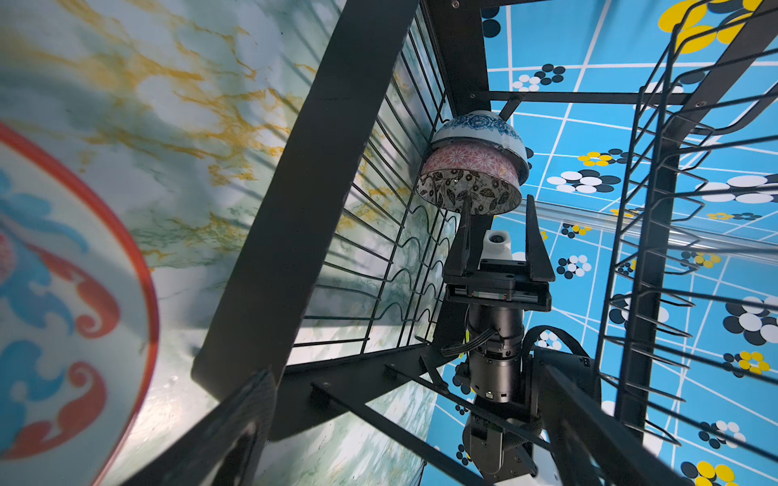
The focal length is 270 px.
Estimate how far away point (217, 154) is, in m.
0.133
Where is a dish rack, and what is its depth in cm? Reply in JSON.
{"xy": [315, 168], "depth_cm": 13.4}
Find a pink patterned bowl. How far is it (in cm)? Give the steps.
Pixel: (467, 168)
Endpoints: (421, 171), (518, 183)
Size in pixels = √((518 - 421)² + (183 - 171)²) = 98 px
Actual size ≈ 9.8 cm
Depth = focal length × actual size / size in pixels = 270 × 9.8 / 98 = 27.0 cm
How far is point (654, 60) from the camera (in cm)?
30.2
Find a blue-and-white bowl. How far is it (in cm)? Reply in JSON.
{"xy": [479, 126], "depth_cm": 27.9}
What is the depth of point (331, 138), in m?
0.135
